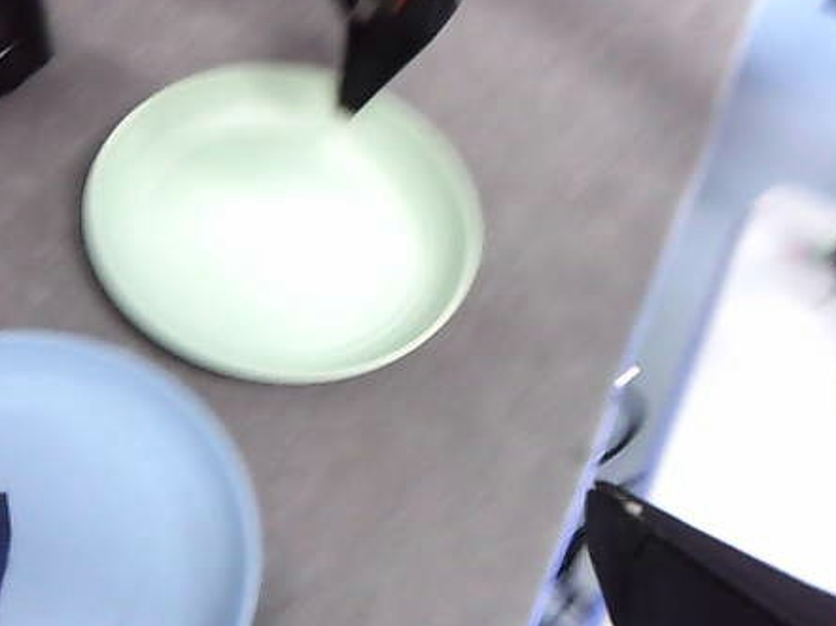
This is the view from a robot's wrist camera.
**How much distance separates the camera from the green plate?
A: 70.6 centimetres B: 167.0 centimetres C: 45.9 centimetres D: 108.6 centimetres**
C: 45.9 centimetres

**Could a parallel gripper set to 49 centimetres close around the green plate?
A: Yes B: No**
A: Yes

